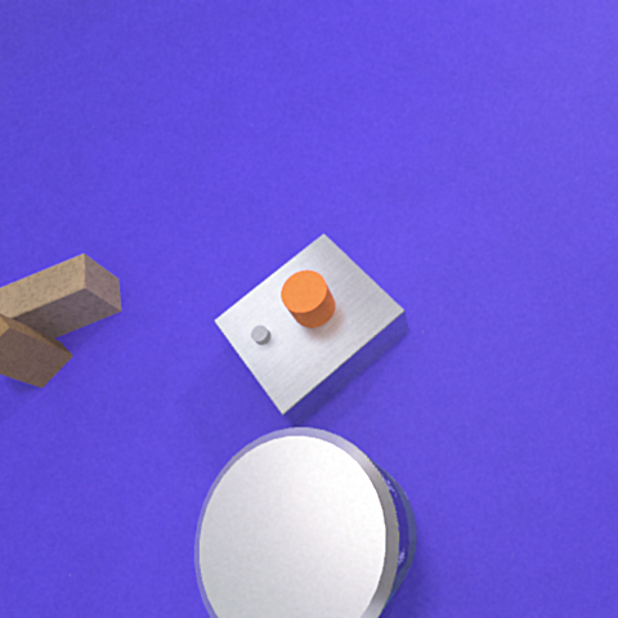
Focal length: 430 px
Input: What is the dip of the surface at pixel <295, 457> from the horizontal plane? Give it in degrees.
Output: 0
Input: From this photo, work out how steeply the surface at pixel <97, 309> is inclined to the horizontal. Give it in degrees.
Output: 90
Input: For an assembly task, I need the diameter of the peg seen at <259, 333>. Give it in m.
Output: 0.011
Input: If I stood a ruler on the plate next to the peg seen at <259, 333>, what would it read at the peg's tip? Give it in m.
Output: 0.006
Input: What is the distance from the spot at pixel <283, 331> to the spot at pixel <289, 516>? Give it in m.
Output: 0.135
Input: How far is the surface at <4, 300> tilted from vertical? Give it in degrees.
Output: 90
